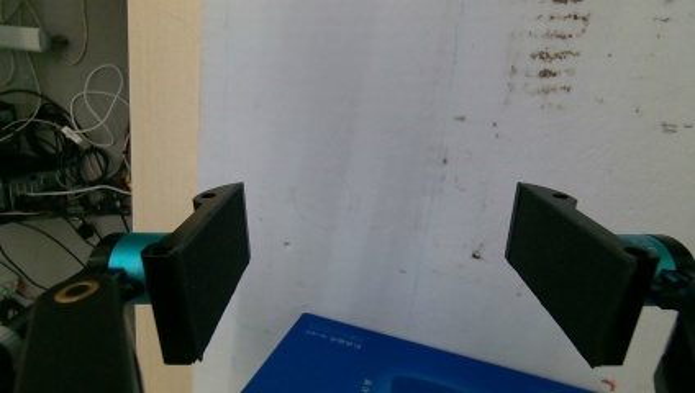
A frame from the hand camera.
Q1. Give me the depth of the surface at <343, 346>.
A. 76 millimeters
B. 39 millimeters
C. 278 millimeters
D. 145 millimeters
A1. C

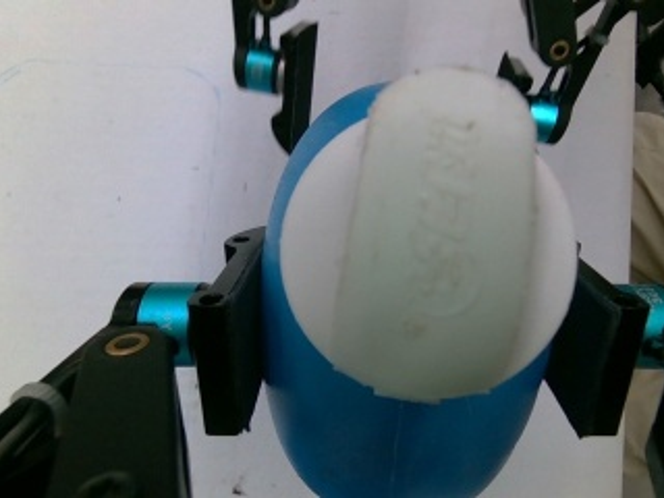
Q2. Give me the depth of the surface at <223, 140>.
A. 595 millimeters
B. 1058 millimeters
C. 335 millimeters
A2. C

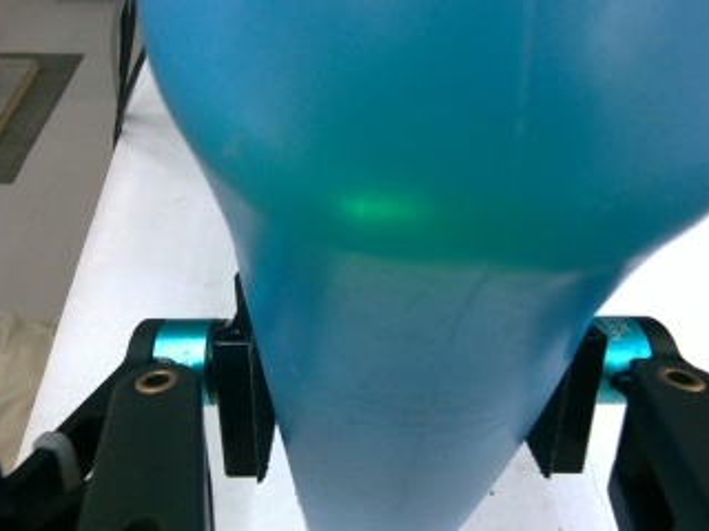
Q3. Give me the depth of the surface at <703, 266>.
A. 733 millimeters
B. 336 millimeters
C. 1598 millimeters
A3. B

